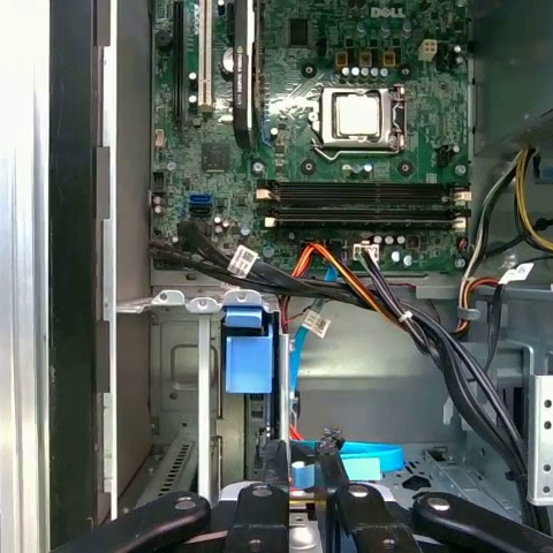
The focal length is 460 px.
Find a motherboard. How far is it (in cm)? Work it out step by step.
Location: (311, 120)
Edge pixels: (152, 136), (467, 136)
Apparent size = 467 - 152 = 315 px
Physical size ≈ 24.4 cm
Distance from the camera = focal length * physical size / apparent size = 460 * 24.4 / 315 = 35.6 cm
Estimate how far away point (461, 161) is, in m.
0.355
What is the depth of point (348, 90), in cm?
35.1
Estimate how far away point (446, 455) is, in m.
0.368
